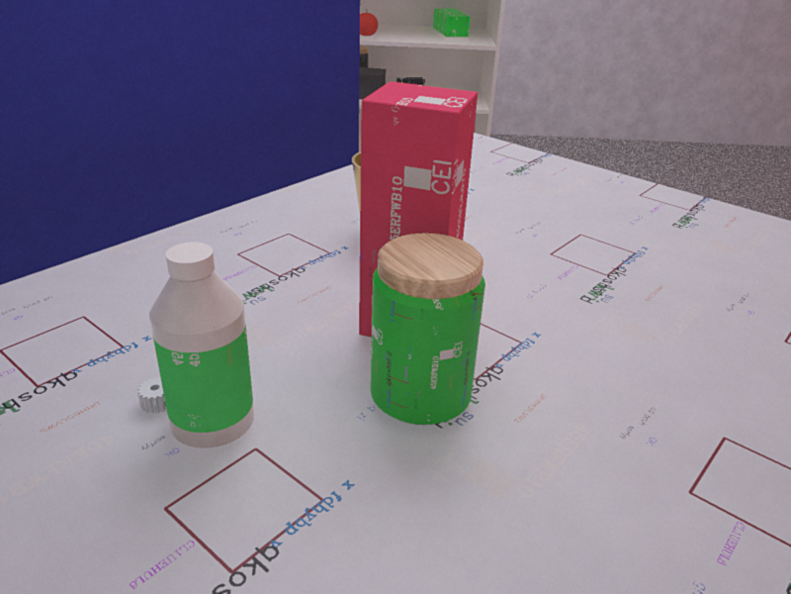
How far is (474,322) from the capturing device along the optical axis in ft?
1.55

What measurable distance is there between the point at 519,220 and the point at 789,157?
2799mm

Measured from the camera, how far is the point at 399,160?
0.52 meters

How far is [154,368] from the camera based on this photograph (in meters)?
0.56

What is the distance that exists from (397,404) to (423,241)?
125mm

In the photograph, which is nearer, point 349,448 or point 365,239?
point 349,448

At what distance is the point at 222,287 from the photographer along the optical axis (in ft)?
1.47

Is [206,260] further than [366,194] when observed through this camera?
No

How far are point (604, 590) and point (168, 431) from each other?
32.2 cm

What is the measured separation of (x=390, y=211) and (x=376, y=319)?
10.3 cm

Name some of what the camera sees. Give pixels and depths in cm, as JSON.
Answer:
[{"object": "jar", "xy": [425, 327], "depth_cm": 45.7}, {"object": "gear", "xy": [151, 396], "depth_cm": 50.5}]

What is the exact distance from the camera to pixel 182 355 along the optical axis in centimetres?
43.9

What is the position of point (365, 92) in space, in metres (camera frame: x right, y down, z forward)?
(-0.097, -0.656, 2.113)

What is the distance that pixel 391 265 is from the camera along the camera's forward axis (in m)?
0.46

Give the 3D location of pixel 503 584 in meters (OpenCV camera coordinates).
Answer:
(0.065, 0.172, 0.395)

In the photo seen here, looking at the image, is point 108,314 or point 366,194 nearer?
point 366,194

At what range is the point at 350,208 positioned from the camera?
861mm

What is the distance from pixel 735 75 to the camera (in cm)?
302.1
